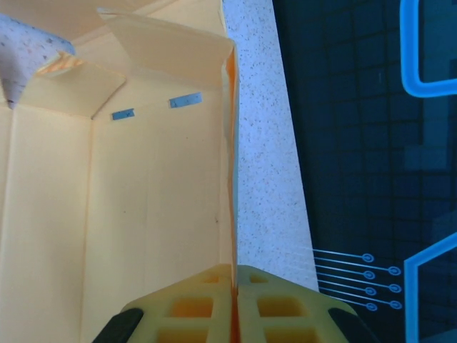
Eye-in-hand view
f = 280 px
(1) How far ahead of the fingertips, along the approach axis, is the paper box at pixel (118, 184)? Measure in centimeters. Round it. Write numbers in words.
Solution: seven centimetres
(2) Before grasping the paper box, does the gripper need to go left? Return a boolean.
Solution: true
